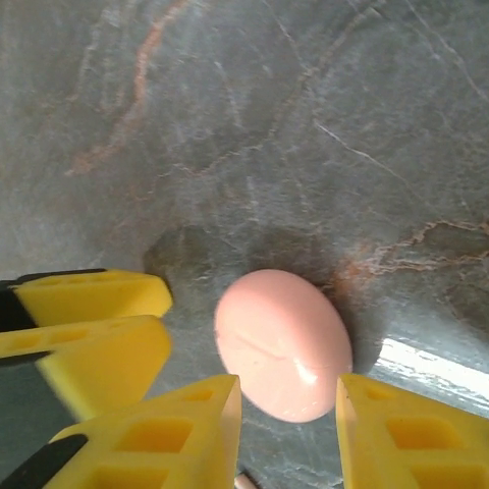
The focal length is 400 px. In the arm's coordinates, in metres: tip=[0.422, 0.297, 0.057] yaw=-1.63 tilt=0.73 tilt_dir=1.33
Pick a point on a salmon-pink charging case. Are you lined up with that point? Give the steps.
Salmon-pink charging case: pixel (281, 338)
Spot straight below the gripper: (344, 347)
Offset right in the picture ~ -0.015 m
Offset up in the picture ~ 0.002 m
Picture right, in the arm's axes = (cos(yaw), sin(yaw)) = (cos(-1.63), sin(-1.63)) = (-0.059, -0.998)
Picture up, in the arm's axes = (-sin(yaw), cos(yaw)) = (0.998, -0.059)
Move = offset right * picture right + offset up * picture up = -0.015 * (-0.059, -0.998) + 0.002 * (0.998, -0.059) = (0.003, 0.015) m
Target = tip + move = (0.422, 0.297) + (0.003, 0.015) = (0.425, 0.312) m
Length of the move = sqrt(0.003**2 + 0.015**2) = 0.015 m
Lined up (within 0.02 m)? 0.015 < 0.02, so yes
